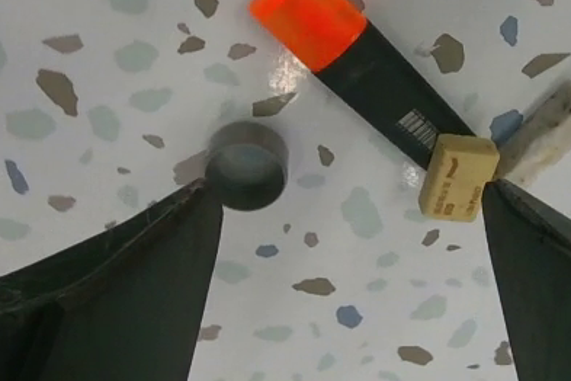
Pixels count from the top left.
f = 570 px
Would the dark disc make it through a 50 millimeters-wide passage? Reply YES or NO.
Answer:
YES
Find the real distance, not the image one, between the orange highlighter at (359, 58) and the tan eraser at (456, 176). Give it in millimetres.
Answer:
About 57 millimeters apart.
